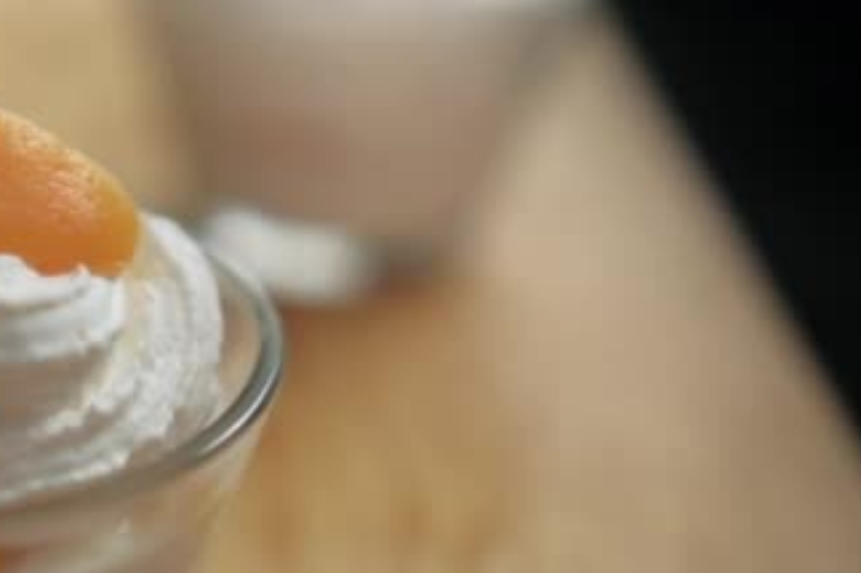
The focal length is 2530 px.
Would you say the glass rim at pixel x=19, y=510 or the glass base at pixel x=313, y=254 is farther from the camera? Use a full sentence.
When the glass rim at pixel x=19, y=510 and the glass base at pixel x=313, y=254 are compared by camera distance, the farther is the glass base.
